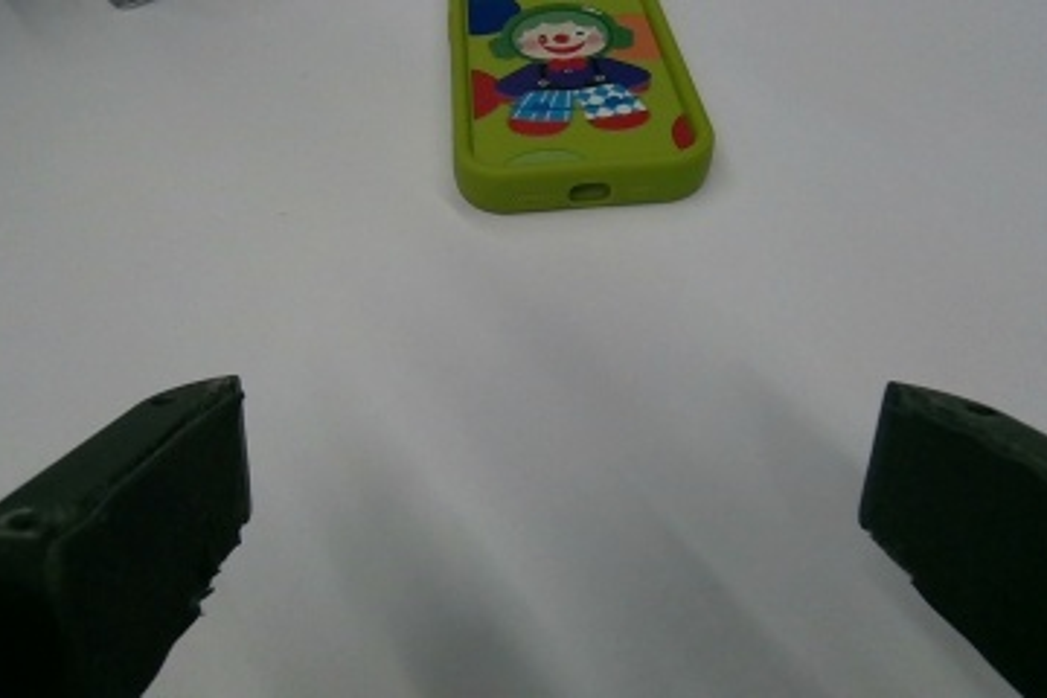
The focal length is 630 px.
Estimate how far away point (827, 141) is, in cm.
19.1
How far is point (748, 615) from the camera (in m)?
0.12
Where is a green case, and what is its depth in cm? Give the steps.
Pixel: (583, 132)
Endpoints: (452, 107), (699, 99)
Size in pixels = √((699 − 452)² + (107 − 99)²) = 247 px
Real size ≈ 7.4 cm
Depth = focal length × real size / size in pixels = 630 × 7.4 / 247 = 18.9 cm
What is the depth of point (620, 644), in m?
0.12
